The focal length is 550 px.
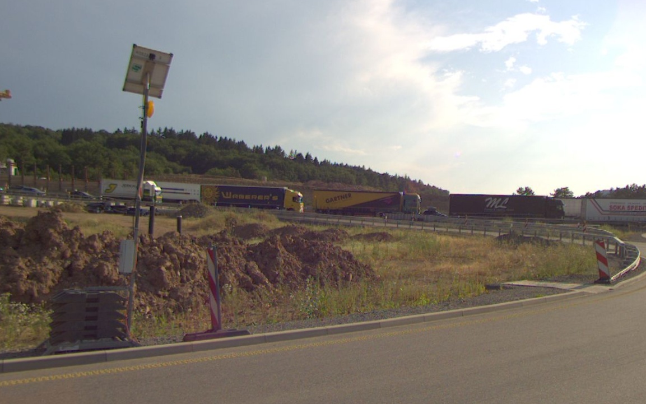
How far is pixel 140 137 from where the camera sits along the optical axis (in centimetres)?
718

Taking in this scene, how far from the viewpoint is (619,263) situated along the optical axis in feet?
68.0

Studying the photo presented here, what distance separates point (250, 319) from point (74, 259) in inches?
186

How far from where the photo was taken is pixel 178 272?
40.0 feet

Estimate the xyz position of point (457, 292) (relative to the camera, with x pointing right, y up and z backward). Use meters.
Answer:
(2.97, -1.93, -12.02)

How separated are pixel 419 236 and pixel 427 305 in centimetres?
2610

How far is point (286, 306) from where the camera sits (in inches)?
462

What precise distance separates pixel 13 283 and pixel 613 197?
81849mm

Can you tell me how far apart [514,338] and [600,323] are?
2.07m

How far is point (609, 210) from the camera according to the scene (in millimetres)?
77395

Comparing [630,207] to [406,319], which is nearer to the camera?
[406,319]

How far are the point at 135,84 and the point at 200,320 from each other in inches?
137

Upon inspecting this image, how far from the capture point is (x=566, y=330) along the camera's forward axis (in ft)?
26.3

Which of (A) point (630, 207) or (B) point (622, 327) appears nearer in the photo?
(B) point (622, 327)

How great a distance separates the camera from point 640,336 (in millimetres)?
7618

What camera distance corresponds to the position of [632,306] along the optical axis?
34.0 ft

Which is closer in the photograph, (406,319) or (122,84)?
(122,84)

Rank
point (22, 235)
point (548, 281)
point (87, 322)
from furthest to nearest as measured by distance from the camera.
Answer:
point (548, 281) → point (22, 235) → point (87, 322)

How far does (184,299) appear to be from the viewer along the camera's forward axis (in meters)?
11.1

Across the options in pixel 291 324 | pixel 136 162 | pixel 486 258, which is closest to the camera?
pixel 136 162

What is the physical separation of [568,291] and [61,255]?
36.7ft

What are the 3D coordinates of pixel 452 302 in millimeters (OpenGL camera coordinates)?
(2606, -1939, -10926)

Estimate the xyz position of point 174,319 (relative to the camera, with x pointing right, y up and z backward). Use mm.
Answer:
(-2760, -2101, -10312)
